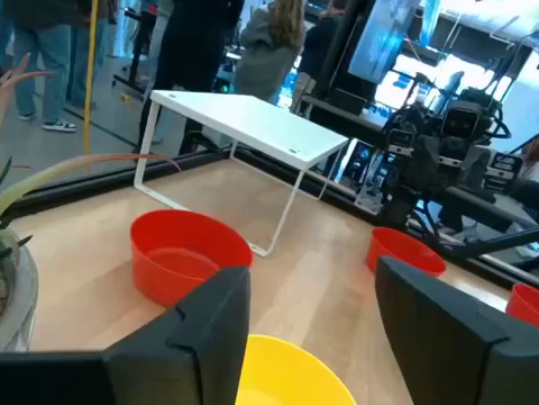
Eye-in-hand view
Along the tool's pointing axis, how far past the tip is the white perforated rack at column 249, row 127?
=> ~37.4cm.
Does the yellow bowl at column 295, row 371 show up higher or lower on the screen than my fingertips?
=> Lower.
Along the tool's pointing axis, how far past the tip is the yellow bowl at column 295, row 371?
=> ~11.1cm.
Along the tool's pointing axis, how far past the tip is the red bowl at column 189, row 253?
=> ~26.2cm.
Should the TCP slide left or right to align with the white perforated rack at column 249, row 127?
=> Left.
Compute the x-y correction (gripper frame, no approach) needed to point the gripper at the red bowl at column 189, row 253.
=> Left by 10.6cm, down by 13.0cm.
